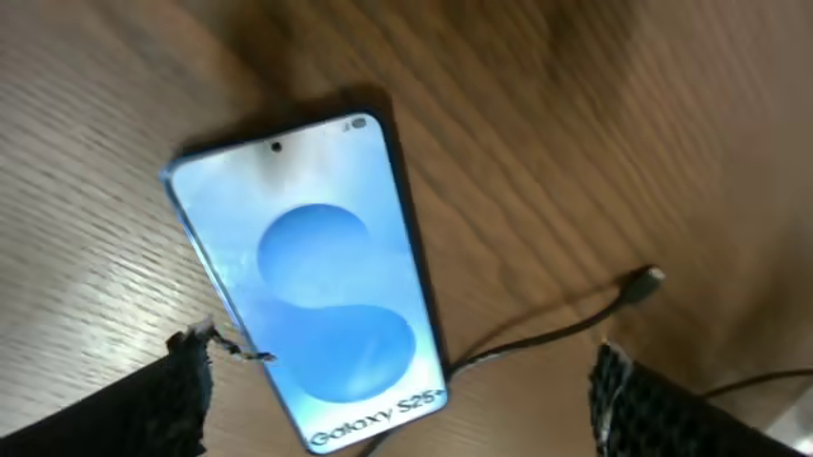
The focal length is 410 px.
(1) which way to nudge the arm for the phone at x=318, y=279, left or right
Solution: Left.
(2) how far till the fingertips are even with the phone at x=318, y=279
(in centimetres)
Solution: 6.7 cm.
